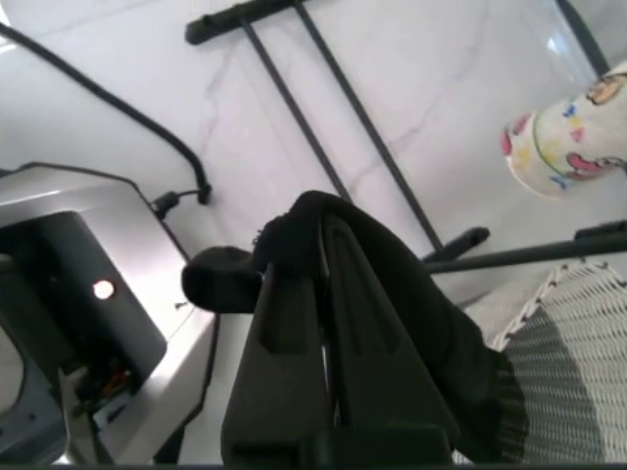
Would you say the spot at (311,43) sits under 91 inches away from the camera? yes
Please verify whether the lens is less than 30 inches from the spot at (42,357). yes
Depth of the spot at (564,397) from the viewer (inches)? Number only. 29.2
Estimate, in the real 3D scene, the distance from the spot at (59,41) to the spot at (234,329). Answer in inches. Number only. 28.5
Could you estimate how far the spot at (59,41) is from the camera (inches)? Number only. 33.5
